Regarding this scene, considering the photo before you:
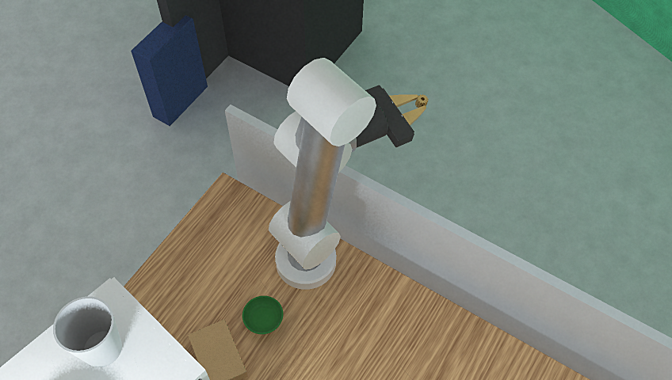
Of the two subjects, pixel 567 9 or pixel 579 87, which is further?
pixel 567 9

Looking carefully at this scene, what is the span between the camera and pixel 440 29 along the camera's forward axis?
10.227 feet

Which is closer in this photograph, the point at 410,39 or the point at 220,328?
the point at 220,328

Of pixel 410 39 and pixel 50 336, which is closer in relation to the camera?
pixel 50 336

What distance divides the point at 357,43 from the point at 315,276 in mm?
1799

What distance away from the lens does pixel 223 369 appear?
4.478 feet

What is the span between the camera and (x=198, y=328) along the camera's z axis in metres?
1.437

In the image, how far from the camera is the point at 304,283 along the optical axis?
1.457 meters

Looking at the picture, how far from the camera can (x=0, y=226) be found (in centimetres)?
258.3

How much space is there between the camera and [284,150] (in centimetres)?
128.1

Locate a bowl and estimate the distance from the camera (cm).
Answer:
(262, 314), 145.0 cm

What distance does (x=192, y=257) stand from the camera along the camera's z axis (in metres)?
1.521

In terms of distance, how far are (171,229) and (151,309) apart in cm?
115.1

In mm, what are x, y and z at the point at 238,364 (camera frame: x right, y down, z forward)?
(-184, 332, 1370)

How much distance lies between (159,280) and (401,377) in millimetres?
530

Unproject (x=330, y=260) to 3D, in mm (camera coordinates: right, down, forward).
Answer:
(-11, 146, 1481)

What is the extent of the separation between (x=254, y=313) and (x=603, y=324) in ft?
2.184

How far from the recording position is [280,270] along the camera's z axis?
1.471 m

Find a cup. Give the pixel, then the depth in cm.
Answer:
(88, 331), 104.8 cm
